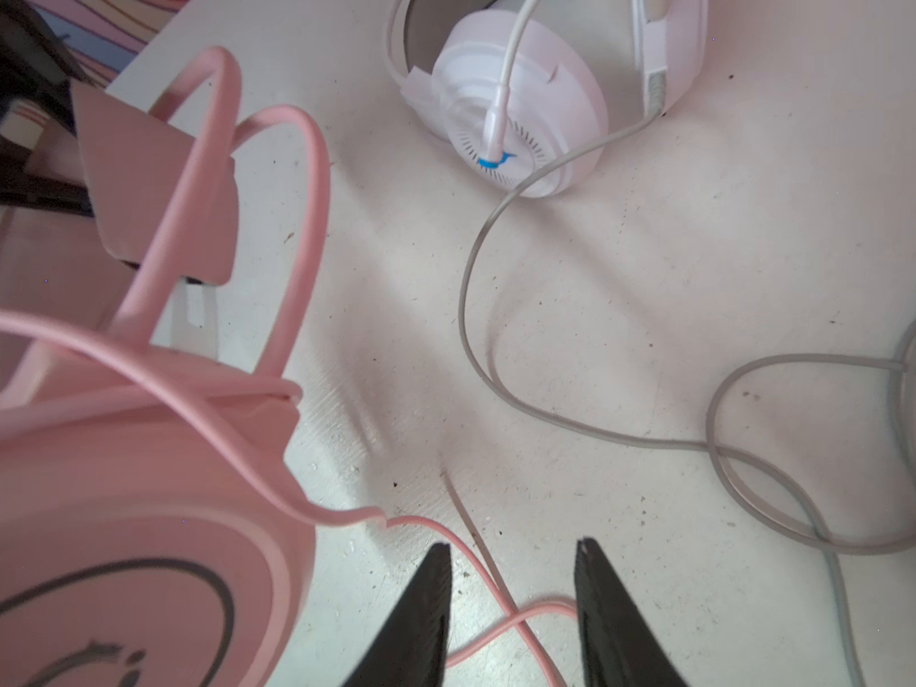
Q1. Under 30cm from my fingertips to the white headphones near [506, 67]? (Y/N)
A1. Y

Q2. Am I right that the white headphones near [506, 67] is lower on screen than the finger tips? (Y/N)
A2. N

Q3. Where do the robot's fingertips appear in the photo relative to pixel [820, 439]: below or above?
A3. below

